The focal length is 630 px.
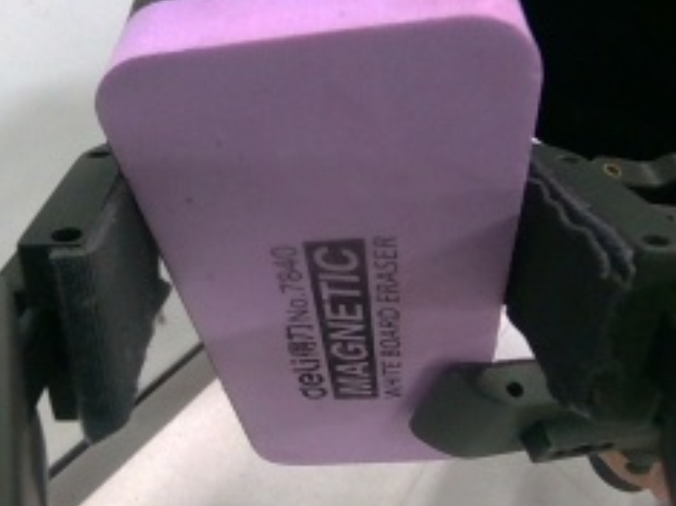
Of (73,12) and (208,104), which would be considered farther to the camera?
(73,12)

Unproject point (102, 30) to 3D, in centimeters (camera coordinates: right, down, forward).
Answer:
(-12.6, -11.9, 32.3)

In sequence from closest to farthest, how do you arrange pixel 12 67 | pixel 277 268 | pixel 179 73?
1. pixel 179 73
2. pixel 277 268
3. pixel 12 67

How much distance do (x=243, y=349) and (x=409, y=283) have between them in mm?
32

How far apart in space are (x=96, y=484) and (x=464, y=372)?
0.131 meters

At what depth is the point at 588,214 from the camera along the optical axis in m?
0.088

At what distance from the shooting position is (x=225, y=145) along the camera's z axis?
0.083 m

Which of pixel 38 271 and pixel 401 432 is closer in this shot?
pixel 38 271

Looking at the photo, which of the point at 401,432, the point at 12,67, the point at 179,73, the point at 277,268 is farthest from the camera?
the point at 12,67

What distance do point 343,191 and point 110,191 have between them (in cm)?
3.3

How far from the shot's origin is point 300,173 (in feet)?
0.284

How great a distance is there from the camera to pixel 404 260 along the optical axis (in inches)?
3.82

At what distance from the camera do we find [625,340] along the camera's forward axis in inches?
3.20

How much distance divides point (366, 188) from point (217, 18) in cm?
3.0

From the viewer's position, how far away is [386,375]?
0.111m

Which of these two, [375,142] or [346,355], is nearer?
[375,142]

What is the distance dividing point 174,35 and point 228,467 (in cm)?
16.6

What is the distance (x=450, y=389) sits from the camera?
10.9 cm

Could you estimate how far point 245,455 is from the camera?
21.3 centimetres

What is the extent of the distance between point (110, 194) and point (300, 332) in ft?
0.127

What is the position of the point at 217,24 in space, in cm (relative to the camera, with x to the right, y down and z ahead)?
(-1.5, -2.8, 7.6)

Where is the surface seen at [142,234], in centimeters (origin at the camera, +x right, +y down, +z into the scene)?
(-3.0, -0.3, 9.3)

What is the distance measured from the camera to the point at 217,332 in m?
0.106
